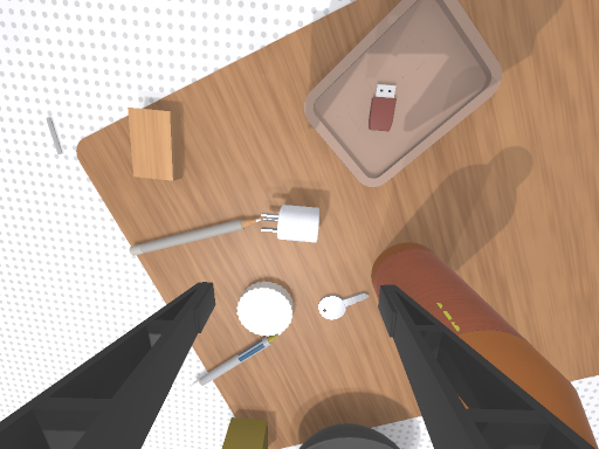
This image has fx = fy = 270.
What depth does the camera see the block at 156,144 at?
22.4 centimeters
Relative to the camera, is the cap at 266,309 farther off than the tray at 424,78? True or false?
true
Say how far the spot at pixel 376,29 is from the plug at 295,223.
15.3 centimeters
What depth would a depth sensor at the camera report for the pen at 192,236?
25.5 centimeters
